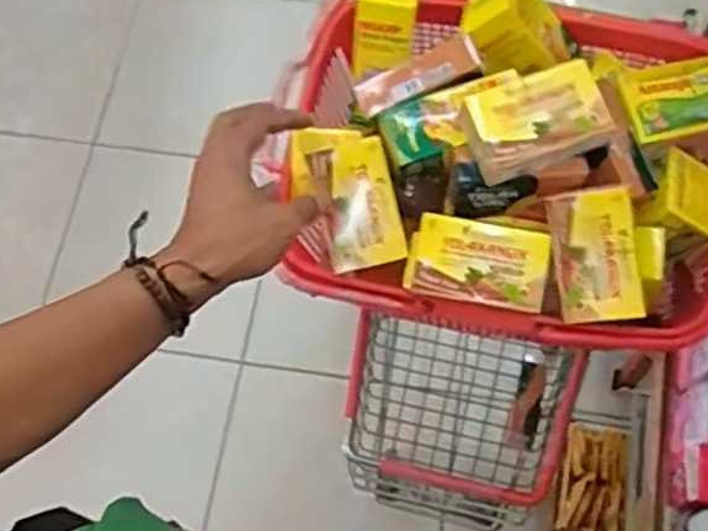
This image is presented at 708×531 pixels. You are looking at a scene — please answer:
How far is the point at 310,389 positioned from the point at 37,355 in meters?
1.041

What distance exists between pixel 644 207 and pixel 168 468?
3.581 feet

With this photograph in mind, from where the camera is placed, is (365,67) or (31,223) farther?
(31,223)

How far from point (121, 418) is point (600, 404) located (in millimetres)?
859

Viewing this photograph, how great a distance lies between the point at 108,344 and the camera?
1.645 feet

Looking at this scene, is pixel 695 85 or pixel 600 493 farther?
pixel 600 493

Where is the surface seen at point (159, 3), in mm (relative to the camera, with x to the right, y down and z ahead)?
(-435, -589, 1881)

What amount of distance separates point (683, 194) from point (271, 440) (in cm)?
101.3

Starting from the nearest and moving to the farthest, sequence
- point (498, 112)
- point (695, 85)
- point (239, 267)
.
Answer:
1. point (239, 267)
2. point (498, 112)
3. point (695, 85)

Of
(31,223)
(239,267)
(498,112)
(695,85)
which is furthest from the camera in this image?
(31,223)

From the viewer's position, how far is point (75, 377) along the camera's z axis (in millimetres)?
490

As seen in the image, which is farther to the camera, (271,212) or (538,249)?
(538,249)

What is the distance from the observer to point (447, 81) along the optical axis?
0.663 m

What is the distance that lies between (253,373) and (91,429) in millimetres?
296

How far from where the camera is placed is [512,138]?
1.977ft

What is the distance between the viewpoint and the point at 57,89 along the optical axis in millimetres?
1828

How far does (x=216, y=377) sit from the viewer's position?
4.936ft

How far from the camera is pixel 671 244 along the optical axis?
68.6cm

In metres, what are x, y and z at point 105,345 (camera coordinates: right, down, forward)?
(-0.150, 0.048, 0.501)

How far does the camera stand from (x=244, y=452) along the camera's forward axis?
149.7 centimetres

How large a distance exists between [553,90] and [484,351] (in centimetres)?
59.1

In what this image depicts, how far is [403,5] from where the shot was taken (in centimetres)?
69.7

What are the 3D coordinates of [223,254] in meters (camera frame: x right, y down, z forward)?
(-0.085, -0.007, 0.543)
